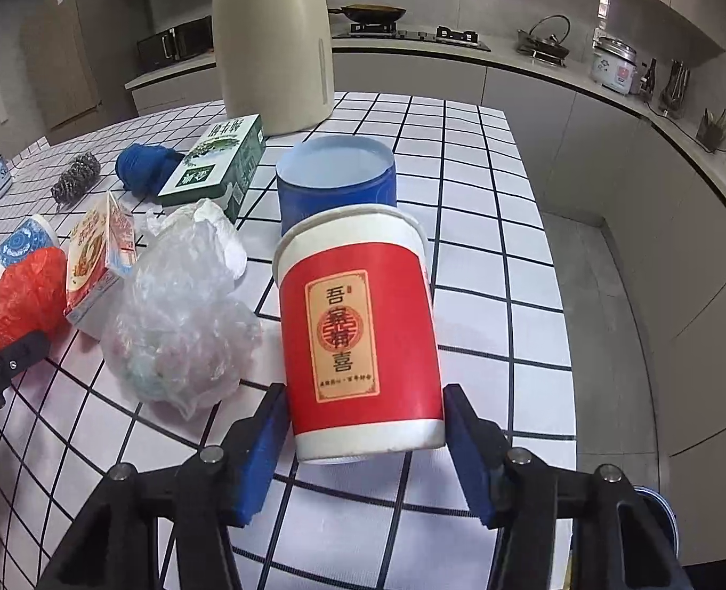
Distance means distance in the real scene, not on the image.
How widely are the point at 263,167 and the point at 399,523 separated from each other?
0.913 feet

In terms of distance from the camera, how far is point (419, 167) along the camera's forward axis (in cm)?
25.9

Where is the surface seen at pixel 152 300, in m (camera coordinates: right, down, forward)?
(-0.082, 0.002, 0.109)

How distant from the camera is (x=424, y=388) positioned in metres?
0.10

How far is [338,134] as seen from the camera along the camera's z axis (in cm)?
30.7

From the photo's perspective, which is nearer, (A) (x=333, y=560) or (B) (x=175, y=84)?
(A) (x=333, y=560)

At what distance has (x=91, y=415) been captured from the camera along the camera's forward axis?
127 mm

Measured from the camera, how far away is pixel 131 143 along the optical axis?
1.214ft

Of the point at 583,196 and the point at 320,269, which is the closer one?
the point at 320,269

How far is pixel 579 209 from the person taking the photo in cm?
148.5

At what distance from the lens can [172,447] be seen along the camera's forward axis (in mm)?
122

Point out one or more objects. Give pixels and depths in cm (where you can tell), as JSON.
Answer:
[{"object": "blue tub", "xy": [336, 184], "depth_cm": 15.5}, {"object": "clear plastic wad", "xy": [184, 323]}, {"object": "red paper cup", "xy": [355, 328], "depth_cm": 10.1}, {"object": "tall cream jug", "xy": [275, 40], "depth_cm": 23.0}]

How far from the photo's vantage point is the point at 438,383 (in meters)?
0.11

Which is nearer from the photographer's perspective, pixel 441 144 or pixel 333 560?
pixel 333 560

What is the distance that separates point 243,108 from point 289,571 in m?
0.37

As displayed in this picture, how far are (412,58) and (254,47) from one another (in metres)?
1.24

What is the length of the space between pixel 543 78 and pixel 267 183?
4.782 feet

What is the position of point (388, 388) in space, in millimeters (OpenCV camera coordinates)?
(8, 28, 95)
